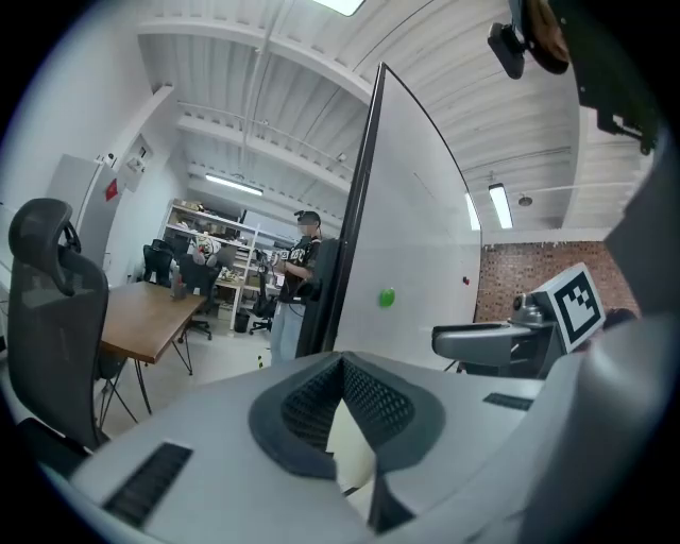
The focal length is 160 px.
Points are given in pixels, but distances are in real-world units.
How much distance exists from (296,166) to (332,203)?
1765 mm

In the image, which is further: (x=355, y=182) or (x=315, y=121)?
(x=315, y=121)

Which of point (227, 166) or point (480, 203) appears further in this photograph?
point (227, 166)

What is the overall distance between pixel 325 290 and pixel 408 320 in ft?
0.710

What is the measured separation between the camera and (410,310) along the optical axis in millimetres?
307

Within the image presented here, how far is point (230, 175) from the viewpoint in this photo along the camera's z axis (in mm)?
3186

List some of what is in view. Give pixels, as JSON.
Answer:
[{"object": "person", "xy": [303, 261]}]

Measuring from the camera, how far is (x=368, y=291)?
0.225 metres

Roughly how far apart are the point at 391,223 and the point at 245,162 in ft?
12.640

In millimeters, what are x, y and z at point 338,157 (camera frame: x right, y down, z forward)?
(-48, -1801, 2259)

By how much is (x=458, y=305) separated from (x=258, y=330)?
3.074 metres

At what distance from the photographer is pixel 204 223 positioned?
3245 mm

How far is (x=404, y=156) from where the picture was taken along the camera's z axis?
282mm

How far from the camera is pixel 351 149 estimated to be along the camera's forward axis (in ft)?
6.873

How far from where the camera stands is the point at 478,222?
953mm

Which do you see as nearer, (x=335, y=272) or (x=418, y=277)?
(x=335, y=272)

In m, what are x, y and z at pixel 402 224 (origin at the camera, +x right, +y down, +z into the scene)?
(0.110, -0.082, 0.275)

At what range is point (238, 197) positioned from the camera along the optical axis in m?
3.712
